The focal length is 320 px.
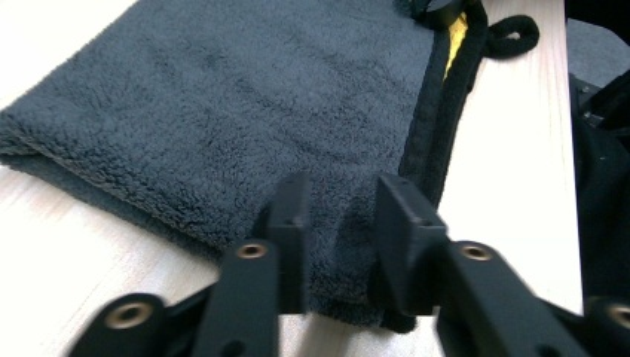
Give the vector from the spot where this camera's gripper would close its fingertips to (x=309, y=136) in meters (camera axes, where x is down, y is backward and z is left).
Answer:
(-0.023, -0.007, 0.012)

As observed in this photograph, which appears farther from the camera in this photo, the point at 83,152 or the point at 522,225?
the point at 522,225

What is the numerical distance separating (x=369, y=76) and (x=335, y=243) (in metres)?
0.087

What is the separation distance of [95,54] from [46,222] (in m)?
0.065

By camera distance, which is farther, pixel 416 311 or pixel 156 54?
pixel 156 54

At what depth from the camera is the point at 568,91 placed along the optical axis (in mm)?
185

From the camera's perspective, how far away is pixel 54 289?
102 millimetres

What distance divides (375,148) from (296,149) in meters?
0.028

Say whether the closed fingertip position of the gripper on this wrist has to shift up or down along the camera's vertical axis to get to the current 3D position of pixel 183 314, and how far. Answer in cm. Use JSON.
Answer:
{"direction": "down", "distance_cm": 1.8}

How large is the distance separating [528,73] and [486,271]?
0.175 metres

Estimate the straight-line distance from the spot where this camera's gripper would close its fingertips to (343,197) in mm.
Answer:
15

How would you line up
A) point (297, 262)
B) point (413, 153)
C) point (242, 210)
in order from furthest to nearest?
point (413, 153) > point (242, 210) > point (297, 262)

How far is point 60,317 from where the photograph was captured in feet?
0.324

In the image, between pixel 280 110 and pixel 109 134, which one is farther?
pixel 280 110

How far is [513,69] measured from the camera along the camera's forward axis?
18.8 centimetres

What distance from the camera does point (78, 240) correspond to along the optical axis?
0.110 metres

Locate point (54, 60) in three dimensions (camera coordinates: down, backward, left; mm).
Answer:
(-54, -146, 119)

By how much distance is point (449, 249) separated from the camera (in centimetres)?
6.9

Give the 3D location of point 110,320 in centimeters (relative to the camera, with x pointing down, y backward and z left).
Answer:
(2.4, -5.3, 3.4)

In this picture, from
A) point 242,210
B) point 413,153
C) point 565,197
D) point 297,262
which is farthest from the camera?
point 565,197

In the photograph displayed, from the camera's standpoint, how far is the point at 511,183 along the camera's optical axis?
147 mm

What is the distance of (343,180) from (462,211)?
2.58 inches

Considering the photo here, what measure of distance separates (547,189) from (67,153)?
0.194m

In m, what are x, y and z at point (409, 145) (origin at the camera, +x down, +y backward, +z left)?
(-0.014, -0.130, -0.038)

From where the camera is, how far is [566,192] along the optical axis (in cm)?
14.9

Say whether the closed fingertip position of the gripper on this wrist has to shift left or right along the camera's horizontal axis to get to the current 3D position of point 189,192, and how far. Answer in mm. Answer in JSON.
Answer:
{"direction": "left", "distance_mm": 49}

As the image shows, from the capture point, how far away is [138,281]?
0.350 feet
